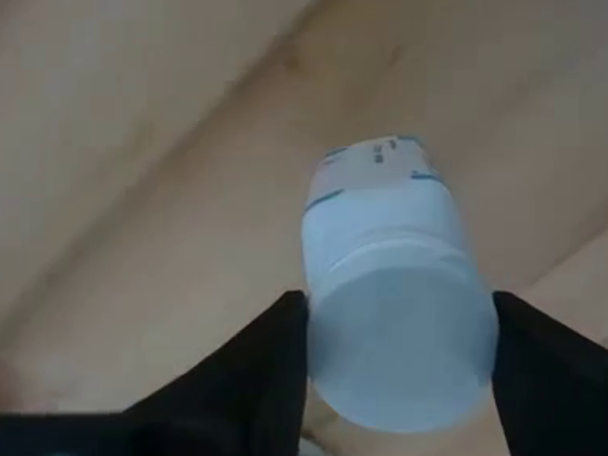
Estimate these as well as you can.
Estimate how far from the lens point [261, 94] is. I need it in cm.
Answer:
18.8 centimetres
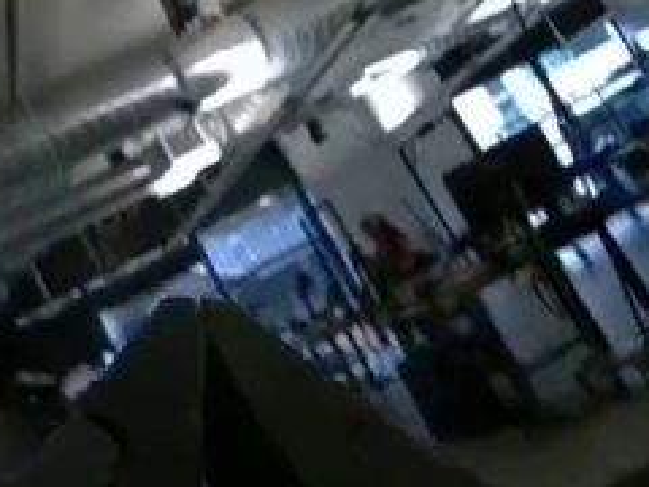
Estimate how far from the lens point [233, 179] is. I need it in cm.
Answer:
341.8 centimetres
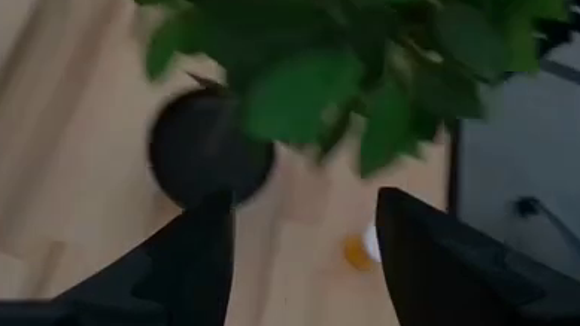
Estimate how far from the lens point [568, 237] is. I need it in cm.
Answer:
145.4 centimetres
